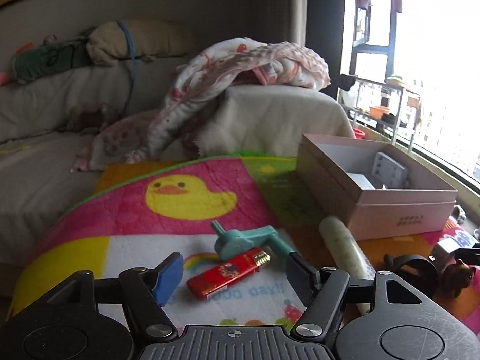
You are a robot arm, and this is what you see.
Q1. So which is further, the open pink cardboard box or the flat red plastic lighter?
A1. open pink cardboard box

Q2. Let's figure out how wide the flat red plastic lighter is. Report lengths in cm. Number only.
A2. 2.0

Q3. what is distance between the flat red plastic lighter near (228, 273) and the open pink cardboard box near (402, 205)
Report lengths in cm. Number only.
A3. 21.5

